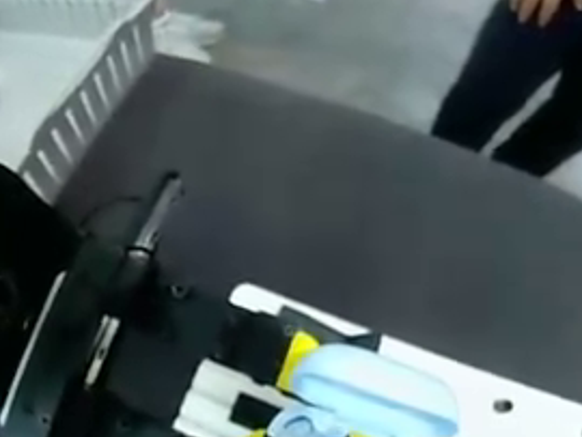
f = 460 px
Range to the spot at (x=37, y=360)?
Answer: About 122mm.
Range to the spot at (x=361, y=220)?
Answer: About 336mm.
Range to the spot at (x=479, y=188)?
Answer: About 352mm.
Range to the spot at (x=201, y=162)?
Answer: About 359mm.
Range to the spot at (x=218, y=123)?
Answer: About 378mm.
